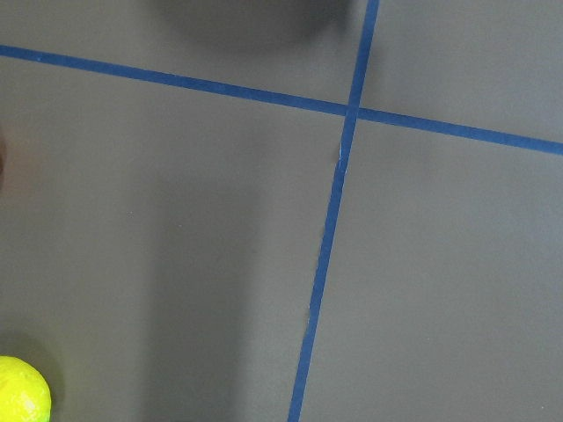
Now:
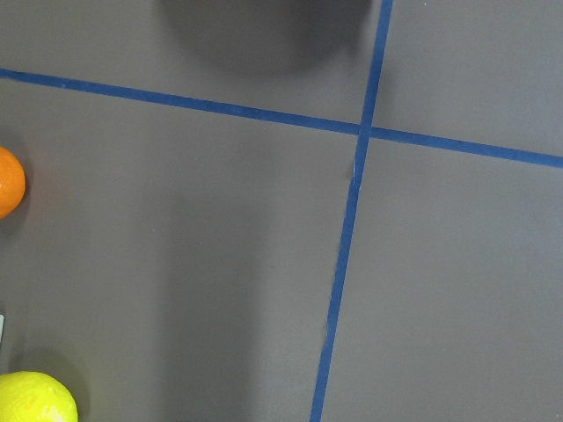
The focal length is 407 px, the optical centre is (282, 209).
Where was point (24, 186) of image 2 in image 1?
out of view
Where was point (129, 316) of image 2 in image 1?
[106, 301]
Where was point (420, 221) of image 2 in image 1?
[408, 206]
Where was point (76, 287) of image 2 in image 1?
[51, 269]
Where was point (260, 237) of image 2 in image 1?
[242, 221]
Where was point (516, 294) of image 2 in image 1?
[505, 283]
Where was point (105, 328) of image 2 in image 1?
[80, 312]
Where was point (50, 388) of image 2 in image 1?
[22, 372]
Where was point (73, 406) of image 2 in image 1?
[46, 392]
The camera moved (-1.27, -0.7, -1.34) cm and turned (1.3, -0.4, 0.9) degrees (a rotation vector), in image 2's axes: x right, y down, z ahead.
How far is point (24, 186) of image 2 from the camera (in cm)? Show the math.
Match in image 1: out of view, so can't triangulate
Depth ≈ 37.4 cm
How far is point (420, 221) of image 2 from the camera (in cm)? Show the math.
Match in image 1: (408, 206)
Lens distortion: small
Without the rotation = (408, 206) rotated by (-1.3, 0.4, -0.9) degrees = (411, 213)
Shift in x = 411 - 420 = -9 px, too small to triangulate
Depth ≈ 37.3 cm
